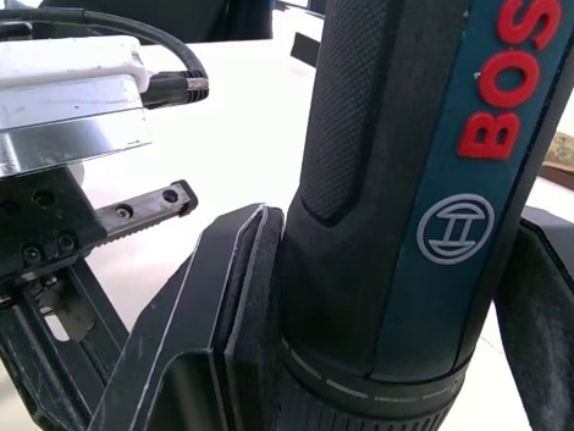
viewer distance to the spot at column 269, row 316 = 68 mm
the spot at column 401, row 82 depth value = 59 mm
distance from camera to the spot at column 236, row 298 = 66 mm
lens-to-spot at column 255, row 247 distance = 76 mm
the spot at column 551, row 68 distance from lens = 59 mm
